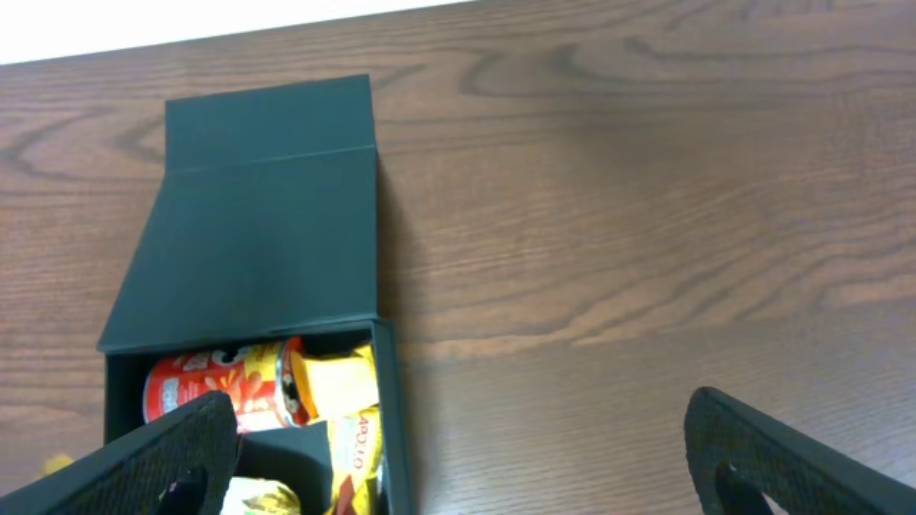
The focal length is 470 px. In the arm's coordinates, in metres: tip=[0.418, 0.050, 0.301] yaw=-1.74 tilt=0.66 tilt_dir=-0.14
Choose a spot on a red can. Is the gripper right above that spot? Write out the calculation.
Red can: at (255, 372)
Spot straight below the gripper: (462, 379)
Offset right in the picture ≈ -0.148 m
Offset up in the picture ≈ 0.005 m
Picture right, in the arm's axes = (cos(yaw), sin(yaw)) = (cos(-1.74), sin(-1.74)) = (-0.168, -0.986)
Picture up, in the arm's axes = (-sin(yaw), cos(yaw)) = (0.986, -0.168)
Move = offset right · picture right + offset up · picture up = -0.148 · (-0.168, -0.986) + 0.005 · (0.986, -0.168) = (0.030, 0.145) m
New position = tip + move = (0.418, 0.050) + (0.030, 0.145) = (0.448, 0.195) m
Distance to move = √(0.030² + 0.145²) = 0.148 m
Lined up (within 0.02 m)? 0.148 ≥ 0.02, so no
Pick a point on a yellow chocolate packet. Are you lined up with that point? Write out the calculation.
Yellow chocolate packet: at (354, 431)
Spot straight below the gripper: (462, 379)
Offset right in the picture ≈ -0.085 m
Offset up in the picture ≈ -0.040 m
Picture right, in the arm's axes = (cos(yaw), sin(yaw)) = (cos(-1.74), sin(-1.74)) = (-0.168, -0.986)
Picture up, in the arm's axes = (-sin(yaw), cos(yaw)) = (0.986, -0.168)
Move = offset right · picture right + offset up · picture up = -0.085 · (-0.168, -0.986) + (-0.040) · (0.986, -0.168) = (-0.025, 0.091) m
New position = tip + move = (0.418, 0.050) + (-0.025, 0.091) = (0.393, 0.141) m
Distance to move = √((-0.025)² + 0.091²) = 0.094 m
Lined up (within 0.02 m)? 0.094 ≥ 0.02, so no
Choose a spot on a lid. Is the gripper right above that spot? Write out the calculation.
Lid: at (252, 265)
Spot straight below the gripper: (462, 379)
Offset right in the picture ≈ -0.164 m
Offset up in the picture ≈ 0.086 m
Picture right, in the arm's axes = (cos(yaw), sin(yaw)) = (cos(-1.74), sin(-1.74)) = (-0.168, -0.986)
Picture up, in the arm's axes = (-sin(yaw), cos(yaw)) = (0.986, -0.168)
Move = offset right · picture right + offset up · picture up = -0.164 · (-0.168, -0.986) + 0.086 · (0.986, -0.168) = (0.112, 0.147) m
New position = tip + move = (0.418, 0.050) + (0.112, 0.147) = (0.530, 0.197) m
Distance to move = √(0.112² + 0.147²) = 0.185 m
Lined up (within 0.02 m)? 0.185 ≥ 0.02, so no
